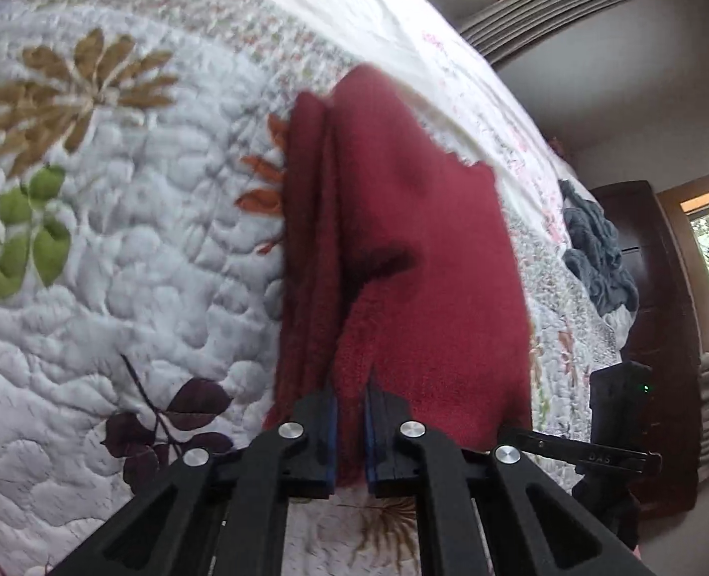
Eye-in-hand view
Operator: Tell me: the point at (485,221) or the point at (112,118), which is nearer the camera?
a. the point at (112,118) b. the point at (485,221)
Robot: a
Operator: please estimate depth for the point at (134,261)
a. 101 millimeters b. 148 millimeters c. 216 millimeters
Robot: a
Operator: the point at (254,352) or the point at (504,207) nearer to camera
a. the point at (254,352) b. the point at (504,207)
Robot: a
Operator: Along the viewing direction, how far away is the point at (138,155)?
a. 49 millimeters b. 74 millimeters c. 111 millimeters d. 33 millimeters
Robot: c
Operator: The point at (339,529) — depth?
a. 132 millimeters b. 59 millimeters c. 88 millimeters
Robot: a
